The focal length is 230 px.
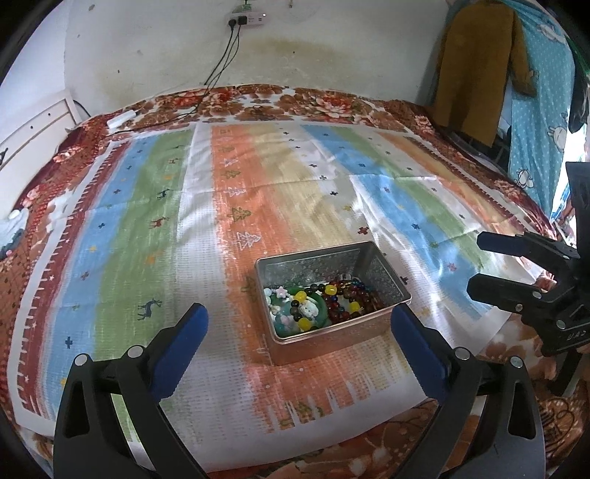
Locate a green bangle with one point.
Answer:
[322, 313]

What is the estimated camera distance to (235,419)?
15.7cm

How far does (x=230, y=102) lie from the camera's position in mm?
810

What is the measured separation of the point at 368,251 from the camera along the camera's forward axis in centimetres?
26.3

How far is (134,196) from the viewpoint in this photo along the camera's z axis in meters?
0.364

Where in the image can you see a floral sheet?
(313,103)

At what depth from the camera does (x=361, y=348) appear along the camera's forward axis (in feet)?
0.748

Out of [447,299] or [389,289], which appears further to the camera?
[447,299]

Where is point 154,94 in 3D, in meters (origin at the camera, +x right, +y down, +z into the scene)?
(-0.691, -0.712, 0.741)

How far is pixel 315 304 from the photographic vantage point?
0.255 meters

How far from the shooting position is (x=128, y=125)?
2.076 feet

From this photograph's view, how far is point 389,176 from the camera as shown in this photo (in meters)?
0.543

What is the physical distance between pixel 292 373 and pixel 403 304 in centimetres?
15.2

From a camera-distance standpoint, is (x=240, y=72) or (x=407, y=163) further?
(x=240, y=72)

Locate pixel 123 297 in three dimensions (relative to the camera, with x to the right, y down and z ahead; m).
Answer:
(-0.225, 0.070, 0.220)

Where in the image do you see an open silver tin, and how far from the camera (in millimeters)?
(384,269), 243 millimeters

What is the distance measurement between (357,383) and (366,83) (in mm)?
1351

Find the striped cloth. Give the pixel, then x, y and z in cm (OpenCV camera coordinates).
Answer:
(148, 240), at (-23.4, -0.5, 29.5)

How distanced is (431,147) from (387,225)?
0.796 meters

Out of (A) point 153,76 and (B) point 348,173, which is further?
(A) point 153,76

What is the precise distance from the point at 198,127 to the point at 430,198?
74.4 cm
